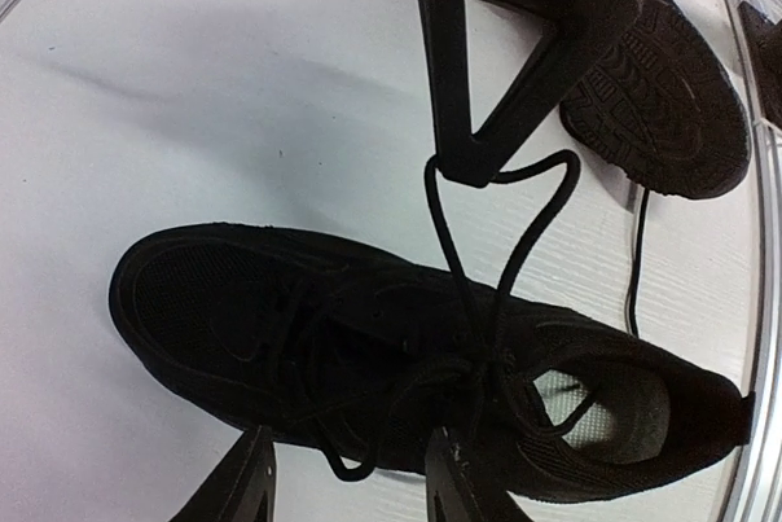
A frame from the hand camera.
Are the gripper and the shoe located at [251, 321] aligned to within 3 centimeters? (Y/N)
N
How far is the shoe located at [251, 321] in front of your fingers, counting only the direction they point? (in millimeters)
about 61 millimeters
